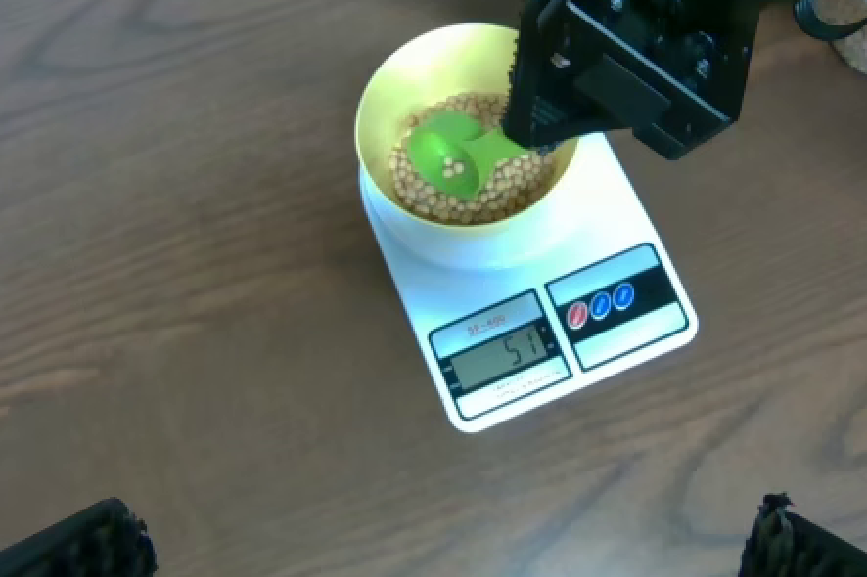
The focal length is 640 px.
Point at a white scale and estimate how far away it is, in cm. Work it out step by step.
Location: (531, 329)
Edges: (407, 312), (647, 216)
Span in the image = sqrt((647 - 407)^2 + (312 - 216)^2) = 258 px
True span ≈ 15.0 cm
Depth = focal length * true span / span in the image = 640 * 15.0 / 258 = 37.2 cm
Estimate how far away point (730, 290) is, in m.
0.378
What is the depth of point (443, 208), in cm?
35.4
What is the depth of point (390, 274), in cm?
39.9
